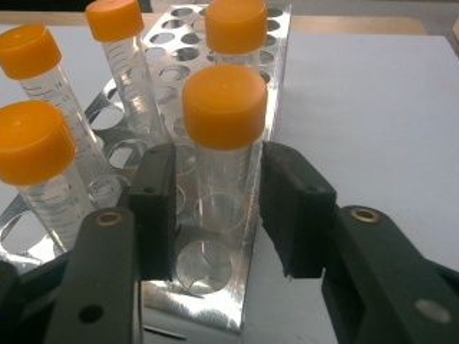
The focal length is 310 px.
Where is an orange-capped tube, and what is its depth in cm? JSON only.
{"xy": [25, 139], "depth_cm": 7.1}
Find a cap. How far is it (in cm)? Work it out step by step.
Pixel: (25, 48)
Edge pixels: (0, 64), (51, 38)
Size in pixels = √((51 - 0)² + (64 - 38)²) = 57 px
Real size ≈ 1.9 cm
Distance from the camera = focal length · real size / size in pixels = 310 · 1.9 / 57 = 10.3 cm
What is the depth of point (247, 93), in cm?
6.3
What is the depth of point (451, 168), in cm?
21.8
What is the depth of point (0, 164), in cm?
7.1
